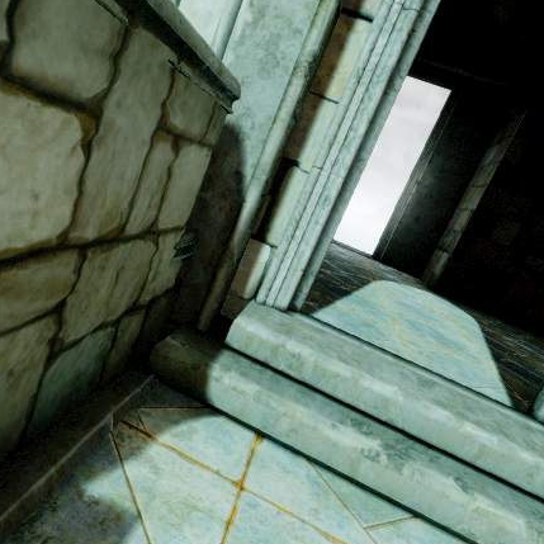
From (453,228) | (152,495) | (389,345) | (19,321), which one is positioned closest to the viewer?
(19,321)

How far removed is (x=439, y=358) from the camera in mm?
3624

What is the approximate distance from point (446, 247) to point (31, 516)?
321 inches

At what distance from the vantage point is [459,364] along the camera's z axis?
12.1 feet

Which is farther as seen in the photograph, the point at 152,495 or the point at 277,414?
the point at 277,414

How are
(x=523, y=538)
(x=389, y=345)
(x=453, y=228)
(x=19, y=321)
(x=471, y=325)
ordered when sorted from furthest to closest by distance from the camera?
1. (x=453, y=228)
2. (x=471, y=325)
3. (x=389, y=345)
4. (x=523, y=538)
5. (x=19, y=321)

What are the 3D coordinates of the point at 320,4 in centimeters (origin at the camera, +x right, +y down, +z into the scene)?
(23, -135, 204)

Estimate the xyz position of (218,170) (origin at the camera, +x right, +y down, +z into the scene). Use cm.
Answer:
(-31, -58, 228)

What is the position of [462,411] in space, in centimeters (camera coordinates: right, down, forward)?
(103, 76, 237)

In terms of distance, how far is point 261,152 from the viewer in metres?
2.21

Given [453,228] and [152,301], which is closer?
[152,301]

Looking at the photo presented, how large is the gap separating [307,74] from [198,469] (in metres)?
1.98

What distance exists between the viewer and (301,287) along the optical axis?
2.80 meters

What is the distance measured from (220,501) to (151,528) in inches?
12.5

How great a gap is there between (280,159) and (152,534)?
2.04 meters

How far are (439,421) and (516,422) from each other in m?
0.67

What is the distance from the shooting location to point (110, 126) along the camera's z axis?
107 cm

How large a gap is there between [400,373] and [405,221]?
22.8 feet

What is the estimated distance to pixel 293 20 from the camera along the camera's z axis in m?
2.09

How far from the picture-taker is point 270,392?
6.85 ft

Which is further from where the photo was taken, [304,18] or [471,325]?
[471,325]

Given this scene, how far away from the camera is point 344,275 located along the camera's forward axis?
5.70m

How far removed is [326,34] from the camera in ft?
7.42
